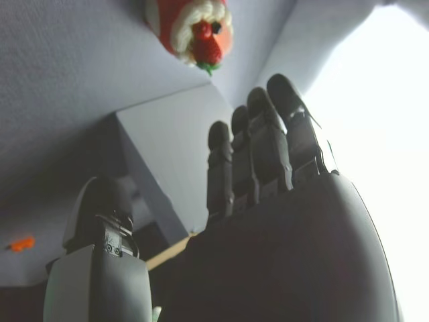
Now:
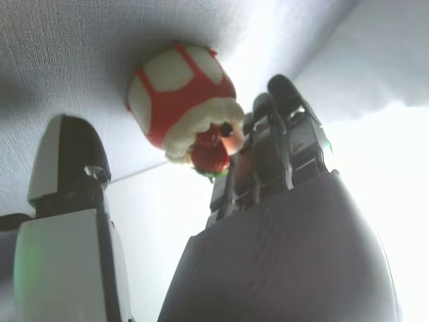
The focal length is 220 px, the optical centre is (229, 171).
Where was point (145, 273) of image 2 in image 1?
[170, 163]
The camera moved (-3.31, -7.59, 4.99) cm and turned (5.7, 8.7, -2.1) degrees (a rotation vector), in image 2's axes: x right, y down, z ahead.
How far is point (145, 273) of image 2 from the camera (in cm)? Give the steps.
Match in image 1: (170, 163)
Lens distortion: small
Without the rotation = (170, 163) rotated by (-5.7, -8.7, 2.1) degrees = (132, 182)
Parallax in y = 182 - 273 = -91 px
Pixels from centre = 182 - 171 = 11 px
Depth = (focal length * move down - pixels from centre * move ahead) / parallax = (220 * (-7.59) - 11 * 4.99) / (-91) = (-1669.8 - 54.89) / (-91) = -1724.69 / (-91) = 19.0 cm
